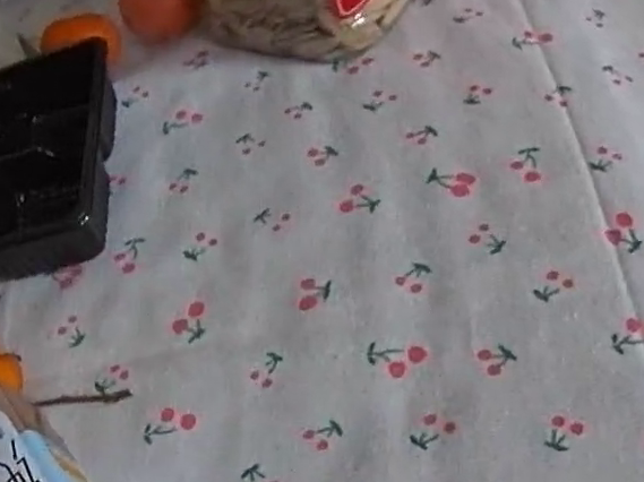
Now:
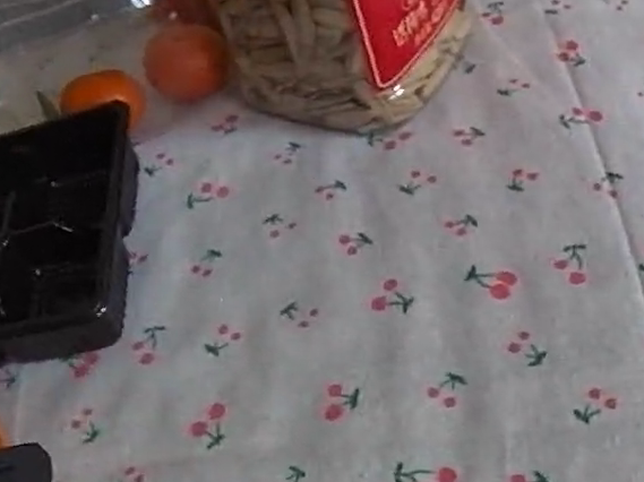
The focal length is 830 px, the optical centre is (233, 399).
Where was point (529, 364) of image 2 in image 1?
[489, 252]
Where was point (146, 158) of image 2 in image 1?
[123, 93]
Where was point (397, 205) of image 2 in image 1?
[362, 121]
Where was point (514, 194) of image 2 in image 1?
[470, 107]
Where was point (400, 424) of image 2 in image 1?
[370, 310]
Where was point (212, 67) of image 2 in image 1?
[184, 7]
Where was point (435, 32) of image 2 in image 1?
out of view
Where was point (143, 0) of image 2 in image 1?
out of view
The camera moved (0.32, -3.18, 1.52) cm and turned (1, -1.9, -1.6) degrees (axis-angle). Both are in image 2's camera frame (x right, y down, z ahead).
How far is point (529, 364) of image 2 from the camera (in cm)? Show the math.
Match in image 1: (489, 252)
Lens distortion: too large to triangulate
Depth ≈ 25.1 cm
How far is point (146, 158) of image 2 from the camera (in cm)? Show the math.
Match in image 1: (123, 93)
Lens distortion: too large to triangulate
Depth ≈ 35.6 cm
